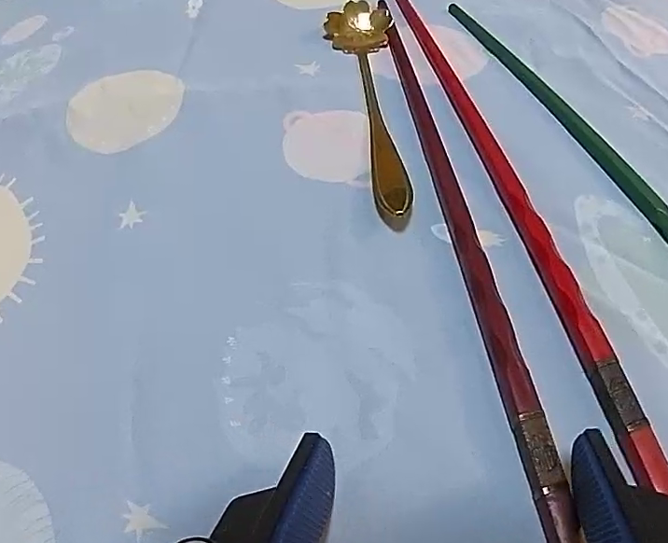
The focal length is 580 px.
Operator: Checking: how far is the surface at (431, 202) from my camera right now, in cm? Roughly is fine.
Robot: About 17 cm from the camera.
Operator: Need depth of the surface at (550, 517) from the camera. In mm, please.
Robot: 109 mm or so.
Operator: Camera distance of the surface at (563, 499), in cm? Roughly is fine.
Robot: Roughly 11 cm.
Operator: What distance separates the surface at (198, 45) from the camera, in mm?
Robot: Around 234 mm.
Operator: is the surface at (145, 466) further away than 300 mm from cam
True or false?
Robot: False
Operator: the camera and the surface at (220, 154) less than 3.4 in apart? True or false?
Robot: False
